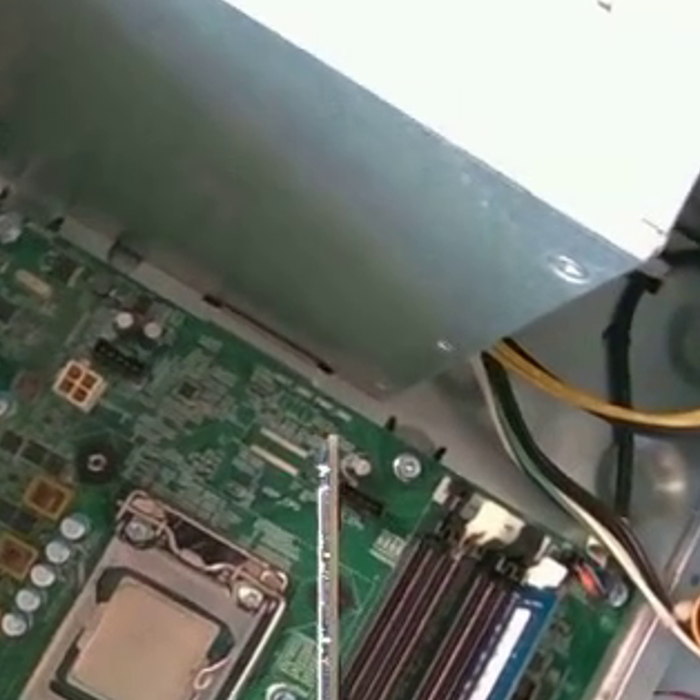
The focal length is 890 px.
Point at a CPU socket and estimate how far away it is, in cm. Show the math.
Location: (175, 614)
Edges: (74, 605), (231, 694)
Apparent span = √((231 - 74)² + (694 - 605)²) = 180 px
Real span ≈ 4.9 cm
Distance from the camera = focal length · real span / apparent span = 890 · 4.9 / 180 = 24.2 cm
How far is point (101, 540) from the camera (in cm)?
24.4
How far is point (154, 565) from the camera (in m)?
0.243
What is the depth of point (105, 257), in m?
0.262
